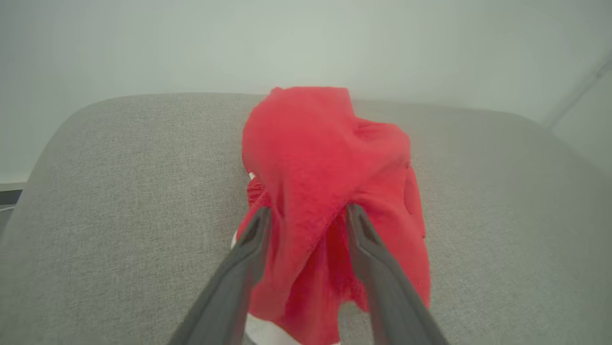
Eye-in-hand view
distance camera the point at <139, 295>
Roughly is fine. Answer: It's 0.13 m away.
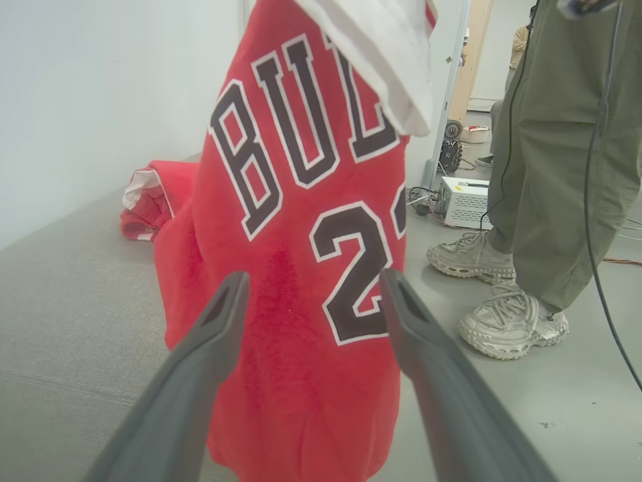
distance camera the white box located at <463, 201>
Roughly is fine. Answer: It's 1.22 m away.
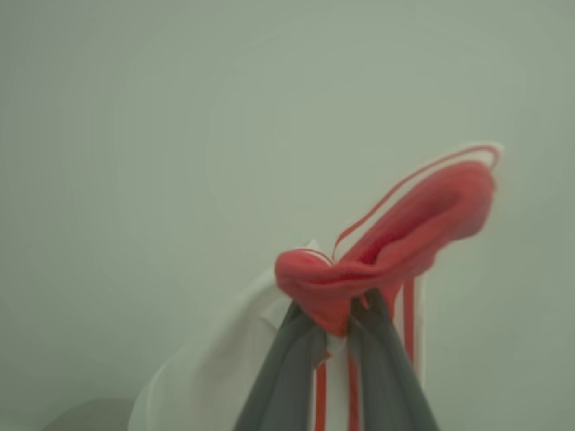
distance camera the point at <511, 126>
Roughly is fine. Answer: It's 0.55 m away.
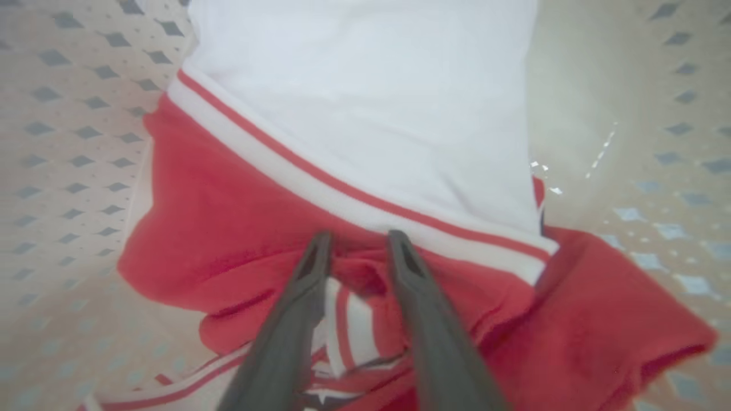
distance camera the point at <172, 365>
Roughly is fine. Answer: It's 0.15 m away.
